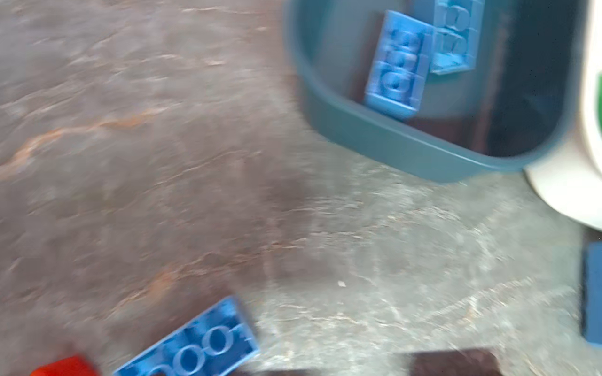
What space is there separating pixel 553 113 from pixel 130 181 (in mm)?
253

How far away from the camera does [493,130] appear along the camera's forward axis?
223 millimetres

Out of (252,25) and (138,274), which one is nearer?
(138,274)

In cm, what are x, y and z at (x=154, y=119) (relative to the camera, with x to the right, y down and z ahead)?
(-9.5, -4.1, 21.9)

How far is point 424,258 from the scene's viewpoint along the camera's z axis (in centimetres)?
20.5

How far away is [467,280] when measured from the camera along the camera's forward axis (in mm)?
203

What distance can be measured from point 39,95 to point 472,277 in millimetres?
303

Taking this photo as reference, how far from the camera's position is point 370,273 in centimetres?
20.1

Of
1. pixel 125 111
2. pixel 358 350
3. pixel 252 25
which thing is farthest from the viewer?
pixel 252 25

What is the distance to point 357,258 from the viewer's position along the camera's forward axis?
7.98 inches

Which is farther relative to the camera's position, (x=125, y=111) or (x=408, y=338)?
(x=125, y=111)

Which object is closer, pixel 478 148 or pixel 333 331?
pixel 333 331

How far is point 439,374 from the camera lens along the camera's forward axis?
0.613 ft

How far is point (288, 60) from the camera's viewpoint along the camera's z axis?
238 millimetres

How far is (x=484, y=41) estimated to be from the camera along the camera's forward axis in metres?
0.250

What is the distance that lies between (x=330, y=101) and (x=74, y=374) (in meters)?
0.182

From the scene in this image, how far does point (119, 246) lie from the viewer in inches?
7.72

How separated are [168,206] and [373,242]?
0.132m

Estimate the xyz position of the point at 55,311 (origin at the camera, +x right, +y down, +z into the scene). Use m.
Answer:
(-0.137, 0.066, 0.185)

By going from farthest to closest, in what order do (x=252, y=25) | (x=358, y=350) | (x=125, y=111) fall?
(x=252, y=25), (x=125, y=111), (x=358, y=350)

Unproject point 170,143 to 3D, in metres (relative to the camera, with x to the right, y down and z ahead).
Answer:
(-0.084, -0.026, 0.216)

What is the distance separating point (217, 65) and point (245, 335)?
169mm

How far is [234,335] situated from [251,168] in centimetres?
9.7
